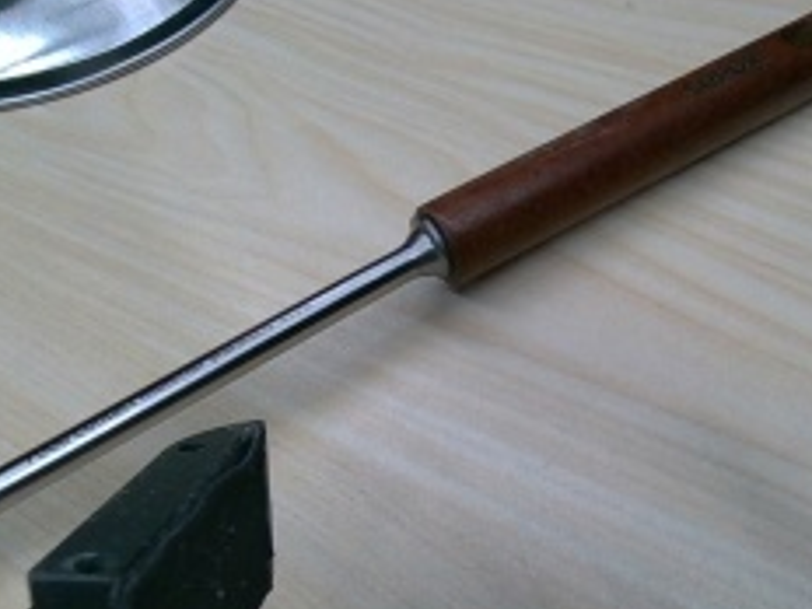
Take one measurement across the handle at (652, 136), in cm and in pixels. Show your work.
Actual span ≈ 1.6 cm
Edges: (636, 103), (670, 172)
Span in the image = √((670 - 636)² + (172 - 103)²) = 77 px
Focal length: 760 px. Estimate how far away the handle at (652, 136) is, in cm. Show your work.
Distance from the camera = focal length × actual span / span in the image = 760 × 1.6 / 77 = 15.8 cm
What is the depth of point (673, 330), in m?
0.157
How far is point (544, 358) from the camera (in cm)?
15.5
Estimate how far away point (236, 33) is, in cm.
21.3
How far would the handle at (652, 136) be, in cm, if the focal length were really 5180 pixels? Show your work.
Distance from the camera = focal length × actual span / span in the image = 5180 × 1.6 / 77 = 107.6 cm
